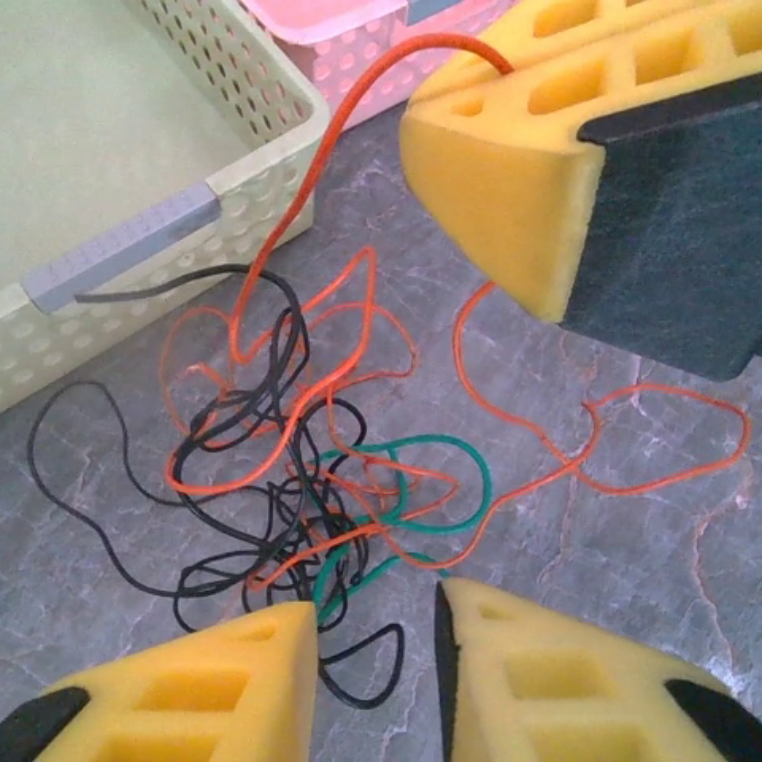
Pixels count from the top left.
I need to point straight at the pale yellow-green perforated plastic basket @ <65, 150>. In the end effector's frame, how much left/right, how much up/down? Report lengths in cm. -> 18 cm left, 4 cm up
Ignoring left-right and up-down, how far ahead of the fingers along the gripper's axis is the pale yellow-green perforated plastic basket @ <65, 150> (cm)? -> 30 cm
